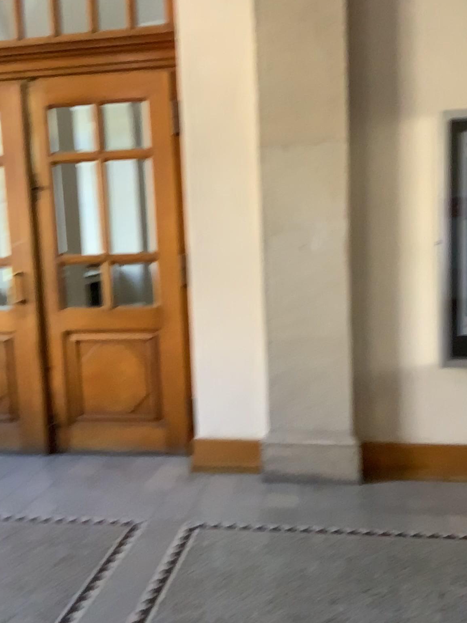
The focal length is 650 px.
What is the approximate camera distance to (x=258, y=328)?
4096mm

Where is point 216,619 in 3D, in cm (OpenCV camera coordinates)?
(-7, 127, 271)

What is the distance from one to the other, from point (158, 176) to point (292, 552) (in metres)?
2.52

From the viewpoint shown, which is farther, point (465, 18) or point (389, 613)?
point (465, 18)

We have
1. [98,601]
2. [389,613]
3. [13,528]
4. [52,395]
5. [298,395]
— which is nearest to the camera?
[389,613]

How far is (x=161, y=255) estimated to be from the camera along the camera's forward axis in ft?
14.5

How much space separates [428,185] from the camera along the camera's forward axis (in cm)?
369

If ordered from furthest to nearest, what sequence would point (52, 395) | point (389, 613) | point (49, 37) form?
point (52, 395) > point (49, 37) > point (389, 613)

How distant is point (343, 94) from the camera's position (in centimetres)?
383

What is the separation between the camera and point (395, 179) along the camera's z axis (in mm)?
3847

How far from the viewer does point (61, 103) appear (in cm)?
443

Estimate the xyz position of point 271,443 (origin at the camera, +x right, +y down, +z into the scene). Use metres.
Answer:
(0.23, 0.83, 4.09)

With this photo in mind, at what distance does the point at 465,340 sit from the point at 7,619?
278cm

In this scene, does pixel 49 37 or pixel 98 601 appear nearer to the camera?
pixel 98 601

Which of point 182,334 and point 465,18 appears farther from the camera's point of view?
point 182,334

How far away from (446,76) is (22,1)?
284cm

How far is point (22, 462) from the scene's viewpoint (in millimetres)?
4642

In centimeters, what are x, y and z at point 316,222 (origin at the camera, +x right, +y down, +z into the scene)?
(50, -54, 389)

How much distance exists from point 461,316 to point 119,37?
2.84 metres

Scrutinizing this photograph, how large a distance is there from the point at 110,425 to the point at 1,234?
156 cm

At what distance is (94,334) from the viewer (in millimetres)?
4602

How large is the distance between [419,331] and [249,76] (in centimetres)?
183

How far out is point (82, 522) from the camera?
365cm
